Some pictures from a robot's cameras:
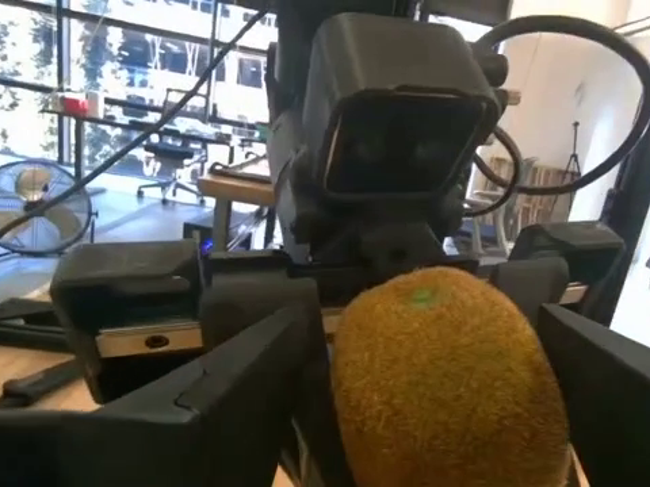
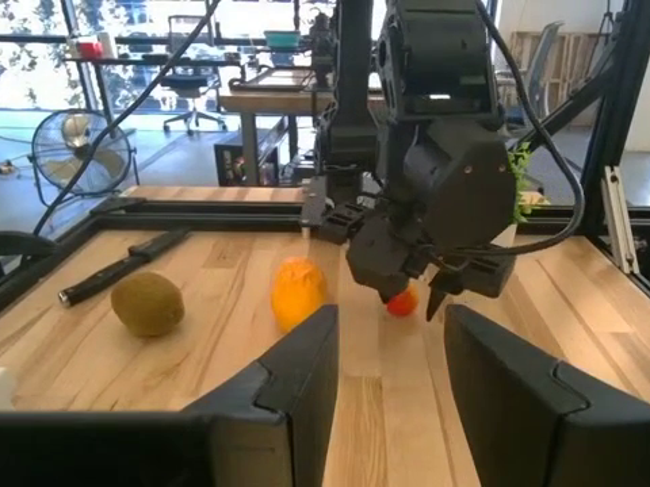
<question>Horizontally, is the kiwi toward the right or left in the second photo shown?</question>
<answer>left</answer>
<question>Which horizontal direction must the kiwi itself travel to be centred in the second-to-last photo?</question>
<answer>left</answer>
